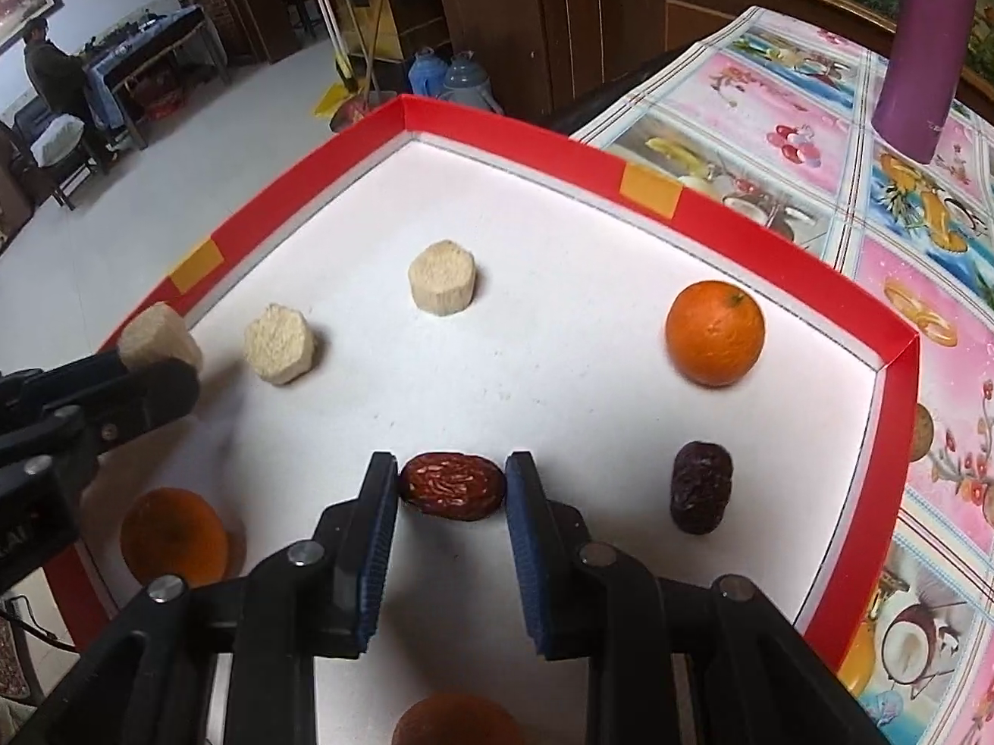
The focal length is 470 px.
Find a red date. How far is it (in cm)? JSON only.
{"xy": [450, 484], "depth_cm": 11.6}
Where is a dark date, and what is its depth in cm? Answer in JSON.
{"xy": [702, 486], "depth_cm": 10.8}
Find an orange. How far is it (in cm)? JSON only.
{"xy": [716, 333], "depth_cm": 11.9}
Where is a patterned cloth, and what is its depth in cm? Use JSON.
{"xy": [765, 102], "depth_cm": 23.6}
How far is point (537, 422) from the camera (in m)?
0.140
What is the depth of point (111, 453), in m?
0.159
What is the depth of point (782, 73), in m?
0.260
